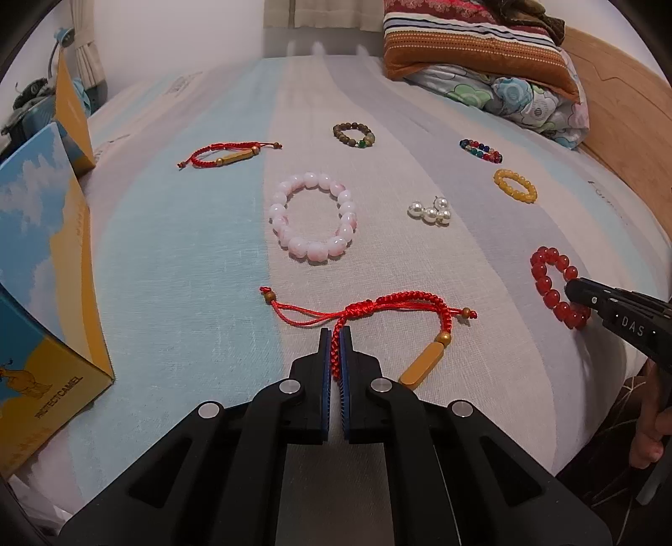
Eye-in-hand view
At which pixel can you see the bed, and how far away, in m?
column 177, row 261, 0.146 m
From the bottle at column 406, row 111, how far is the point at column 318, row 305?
Can't see any bottle
